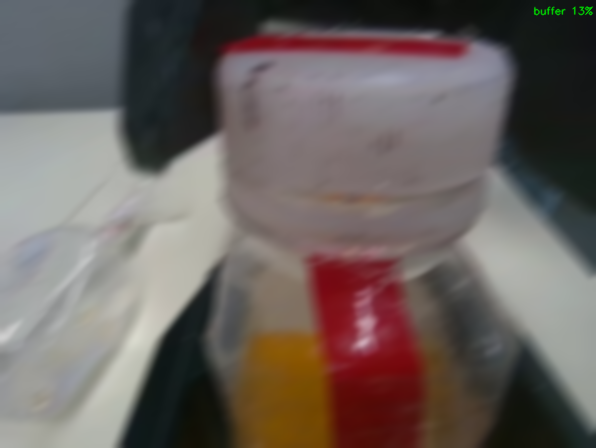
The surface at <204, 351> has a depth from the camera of 0.063 meters.
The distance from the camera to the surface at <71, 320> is 0.217 meters.
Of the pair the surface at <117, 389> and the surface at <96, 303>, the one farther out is the surface at <96, 303>.
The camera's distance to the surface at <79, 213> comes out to 0.339 meters.
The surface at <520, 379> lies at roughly 0.062 meters from the camera.
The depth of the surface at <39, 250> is 0.228 meters.
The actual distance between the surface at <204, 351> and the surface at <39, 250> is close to 0.218 meters.
